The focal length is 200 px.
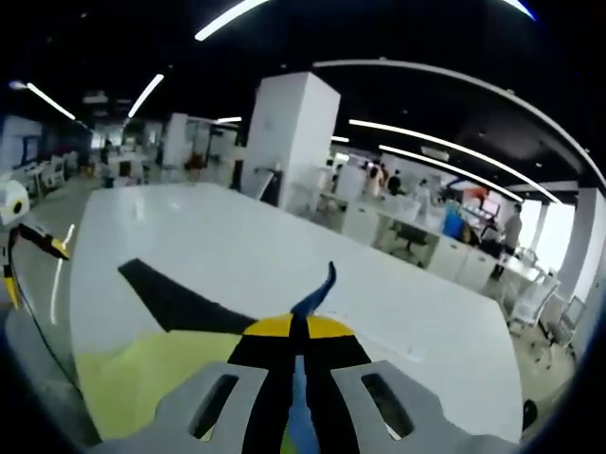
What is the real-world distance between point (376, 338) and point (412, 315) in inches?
7.31

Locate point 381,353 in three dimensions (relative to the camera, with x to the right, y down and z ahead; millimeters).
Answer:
(184, 286, 363)

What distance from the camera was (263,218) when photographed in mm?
1095

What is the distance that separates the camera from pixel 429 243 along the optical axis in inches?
93.01

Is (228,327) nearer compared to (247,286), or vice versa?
(228,327)

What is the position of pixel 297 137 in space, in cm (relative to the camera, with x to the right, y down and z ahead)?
(-2.9, -131.7, 273.7)

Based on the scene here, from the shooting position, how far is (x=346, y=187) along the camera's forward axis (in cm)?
248.0

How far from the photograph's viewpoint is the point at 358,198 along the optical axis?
8.369ft

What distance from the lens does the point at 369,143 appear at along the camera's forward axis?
23.487 ft

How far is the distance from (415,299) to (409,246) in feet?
8.554

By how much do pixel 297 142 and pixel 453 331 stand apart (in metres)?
2.878

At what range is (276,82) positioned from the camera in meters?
2.651

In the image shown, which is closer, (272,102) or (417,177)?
(272,102)

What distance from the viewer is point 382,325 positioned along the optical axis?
0.455 metres

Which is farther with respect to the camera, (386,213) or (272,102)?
(272,102)

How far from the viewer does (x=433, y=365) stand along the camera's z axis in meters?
0.314

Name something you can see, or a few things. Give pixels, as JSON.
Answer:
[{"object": "blue sleeve", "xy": [319, 292]}]

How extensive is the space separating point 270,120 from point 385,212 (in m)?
2.226
